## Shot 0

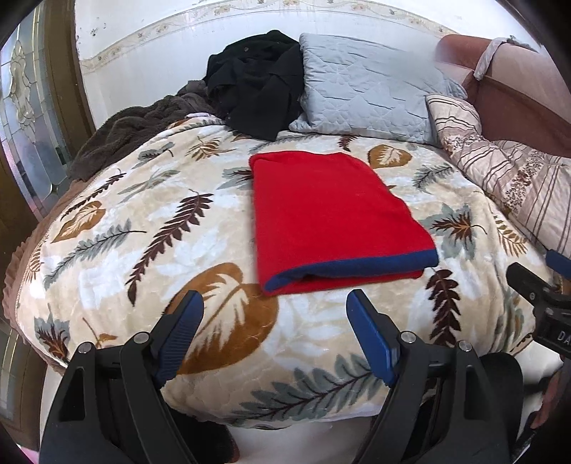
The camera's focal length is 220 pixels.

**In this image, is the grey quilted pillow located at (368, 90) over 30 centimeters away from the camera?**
yep

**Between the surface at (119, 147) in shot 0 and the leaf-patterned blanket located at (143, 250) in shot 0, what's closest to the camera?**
the leaf-patterned blanket located at (143, 250) in shot 0

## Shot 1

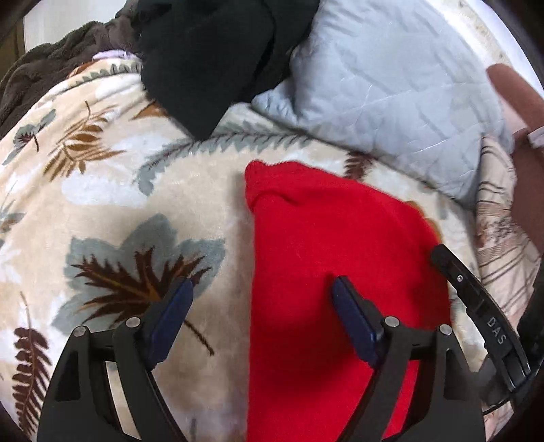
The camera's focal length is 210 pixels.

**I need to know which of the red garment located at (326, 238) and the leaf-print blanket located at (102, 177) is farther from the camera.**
the leaf-print blanket

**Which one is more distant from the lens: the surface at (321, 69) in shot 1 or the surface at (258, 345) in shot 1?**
the surface at (321, 69) in shot 1

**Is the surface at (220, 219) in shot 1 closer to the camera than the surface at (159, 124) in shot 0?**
yep

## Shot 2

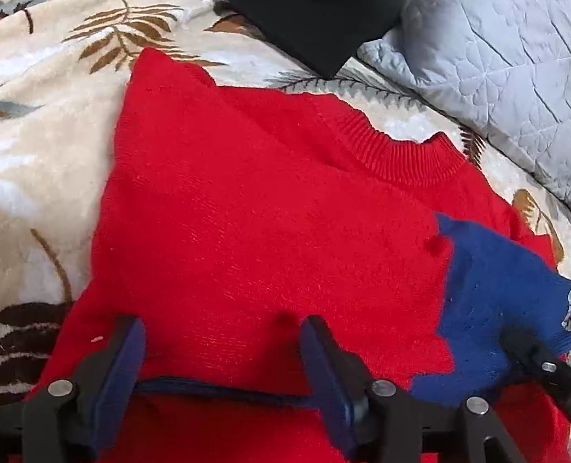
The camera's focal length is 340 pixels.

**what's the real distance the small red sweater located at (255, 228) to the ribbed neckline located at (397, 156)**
approximately 14.9 centimeters

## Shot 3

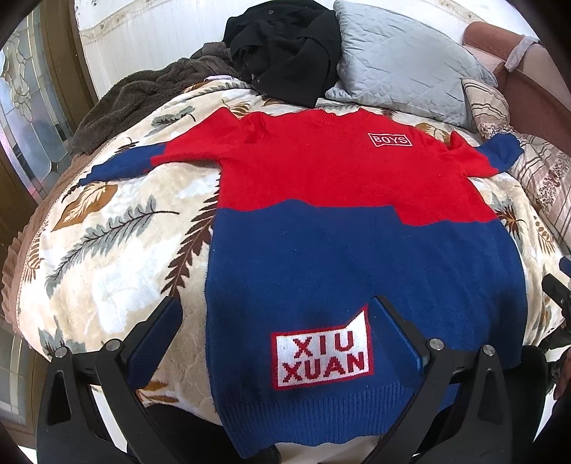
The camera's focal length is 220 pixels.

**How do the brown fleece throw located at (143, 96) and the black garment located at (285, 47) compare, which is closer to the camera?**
the black garment

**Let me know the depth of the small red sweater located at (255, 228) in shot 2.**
approximately 13.8 centimeters

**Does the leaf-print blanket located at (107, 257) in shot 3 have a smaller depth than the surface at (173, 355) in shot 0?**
nope

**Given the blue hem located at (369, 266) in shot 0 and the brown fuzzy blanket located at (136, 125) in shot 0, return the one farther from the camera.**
the brown fuzzy blanket

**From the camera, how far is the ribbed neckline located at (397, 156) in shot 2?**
approximately 23.8 centimeters

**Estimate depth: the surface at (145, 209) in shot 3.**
approximately 24.9 centimeters

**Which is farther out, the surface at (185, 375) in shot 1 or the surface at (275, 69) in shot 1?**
the surface at (275, 69) in shot 1

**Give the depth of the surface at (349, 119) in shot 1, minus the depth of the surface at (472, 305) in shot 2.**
6.4 centimeters

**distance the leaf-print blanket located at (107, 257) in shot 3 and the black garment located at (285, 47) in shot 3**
approximately 60.9 centimeters

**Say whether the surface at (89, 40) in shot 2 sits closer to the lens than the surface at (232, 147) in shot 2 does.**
nope

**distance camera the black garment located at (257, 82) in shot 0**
approximately 54.1 centimeters

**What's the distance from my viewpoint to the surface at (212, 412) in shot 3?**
approximately 13.3 centimeters

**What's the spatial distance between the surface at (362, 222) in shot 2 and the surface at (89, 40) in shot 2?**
approximately 23.2 centimeters

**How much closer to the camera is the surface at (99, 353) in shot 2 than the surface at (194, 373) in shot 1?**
3.9 centimeters

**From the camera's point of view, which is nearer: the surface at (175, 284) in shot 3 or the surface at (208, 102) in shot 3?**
the surface at (175, 284) in shot 3

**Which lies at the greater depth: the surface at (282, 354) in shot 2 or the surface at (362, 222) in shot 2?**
the surface at (362, 222) in shot 2

